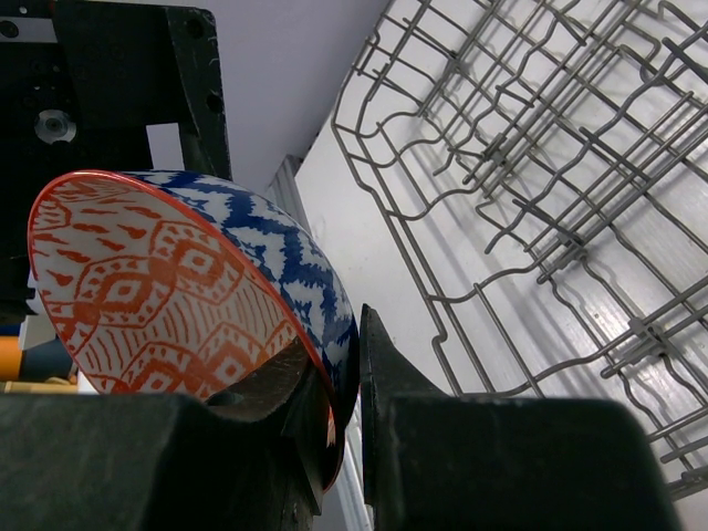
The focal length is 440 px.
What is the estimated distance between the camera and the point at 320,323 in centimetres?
10.7

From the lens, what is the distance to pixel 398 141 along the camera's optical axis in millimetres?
529

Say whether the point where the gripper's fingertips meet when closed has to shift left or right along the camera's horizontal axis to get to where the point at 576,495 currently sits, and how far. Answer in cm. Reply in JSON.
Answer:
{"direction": "right", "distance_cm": 2.0}

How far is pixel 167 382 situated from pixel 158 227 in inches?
2.54

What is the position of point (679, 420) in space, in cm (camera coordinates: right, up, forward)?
(19.0, -9.4, 25.7)

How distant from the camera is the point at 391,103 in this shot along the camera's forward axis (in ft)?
1.812

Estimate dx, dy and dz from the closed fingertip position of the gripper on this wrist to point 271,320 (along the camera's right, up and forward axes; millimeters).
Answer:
(-28, -3, 11)

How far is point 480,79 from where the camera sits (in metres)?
0.434

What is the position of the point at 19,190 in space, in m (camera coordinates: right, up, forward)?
(-0.147, 0.031, 0.184)

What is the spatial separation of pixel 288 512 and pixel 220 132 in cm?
16.5

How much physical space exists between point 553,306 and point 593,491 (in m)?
0.337

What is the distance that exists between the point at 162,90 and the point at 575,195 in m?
0.292

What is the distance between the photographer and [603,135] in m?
0.325

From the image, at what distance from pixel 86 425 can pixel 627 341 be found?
328 millimetres

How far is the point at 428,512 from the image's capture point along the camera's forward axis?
29 millimetres

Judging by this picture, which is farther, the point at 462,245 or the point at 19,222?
the point at 462,245

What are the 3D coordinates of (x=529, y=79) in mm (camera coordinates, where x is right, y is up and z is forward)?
(150, 165, 386)

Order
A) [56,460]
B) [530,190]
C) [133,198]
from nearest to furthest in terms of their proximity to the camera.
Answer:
1. [56,460]
2. [133,198]
3. [530,190]

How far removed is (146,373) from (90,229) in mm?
61

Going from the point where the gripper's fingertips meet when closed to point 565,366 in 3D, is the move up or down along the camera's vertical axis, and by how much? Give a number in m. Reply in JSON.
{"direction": "down", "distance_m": 0.053}

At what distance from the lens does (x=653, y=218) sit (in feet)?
0.944

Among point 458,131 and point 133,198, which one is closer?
point 133,198

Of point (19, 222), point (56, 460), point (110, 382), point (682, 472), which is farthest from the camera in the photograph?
point (682, 472)

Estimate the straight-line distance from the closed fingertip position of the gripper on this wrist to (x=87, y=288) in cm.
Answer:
9.3

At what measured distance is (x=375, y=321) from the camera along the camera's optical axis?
0.414ft

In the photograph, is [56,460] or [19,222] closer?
[56,460]

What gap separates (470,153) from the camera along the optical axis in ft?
1.296
